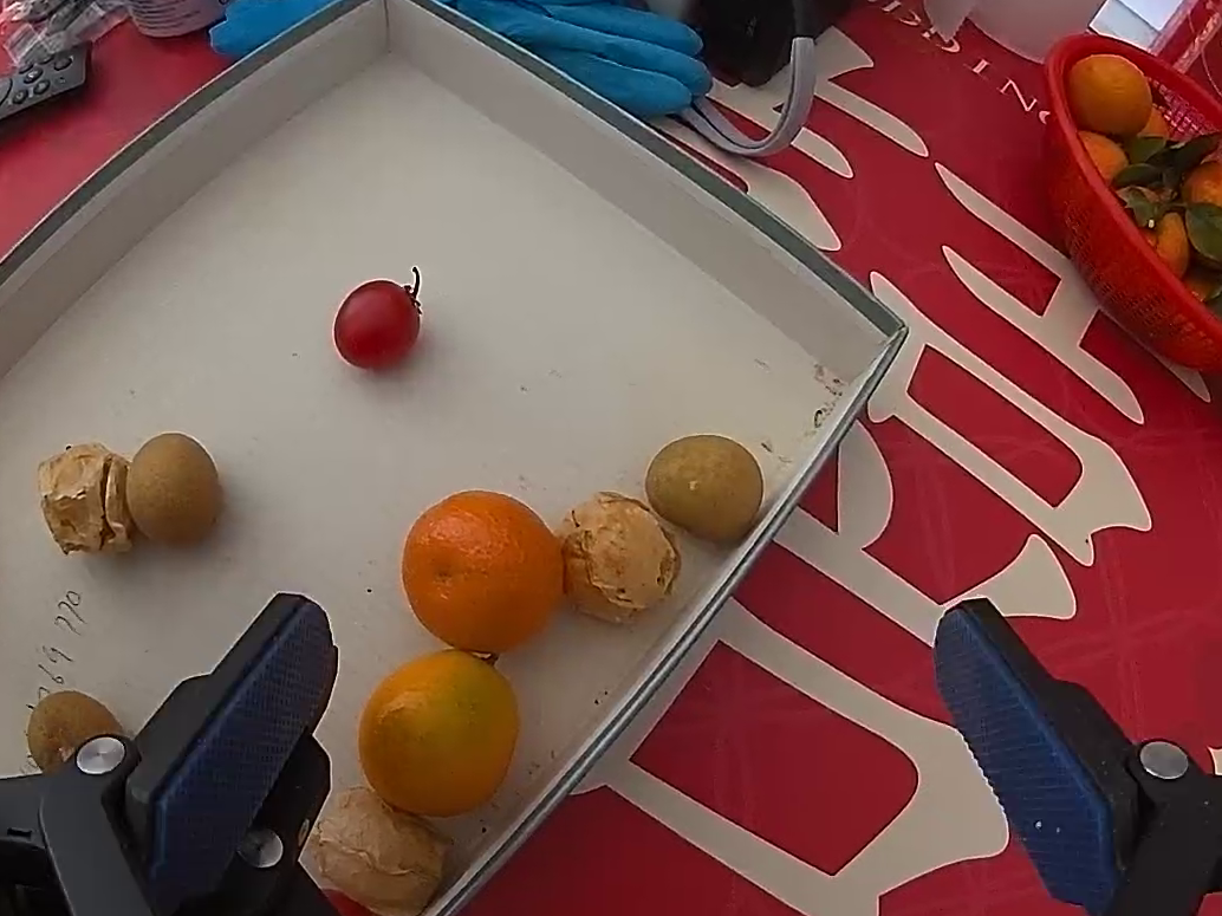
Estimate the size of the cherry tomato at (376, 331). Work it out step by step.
True size ≈ 2.3 cm
Edge pixels: (375, 279), (378, 371)
Apparent size = √((378 − 375)² + (371 − 279)²) = 92 px
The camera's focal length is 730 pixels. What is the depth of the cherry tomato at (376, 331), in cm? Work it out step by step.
Depth = focal length × true size ÷ apparent size = 730 × 2.3 ÷ 92 = 18.2 cm
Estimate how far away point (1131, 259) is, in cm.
19.7
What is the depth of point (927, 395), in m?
0.209
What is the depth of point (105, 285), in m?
0.184
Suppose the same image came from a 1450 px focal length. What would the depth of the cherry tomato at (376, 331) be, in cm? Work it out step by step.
Depth = focal length × true size ÷ apparent size = 1450 × 2.3 ÷ 92 = 36.2 cm
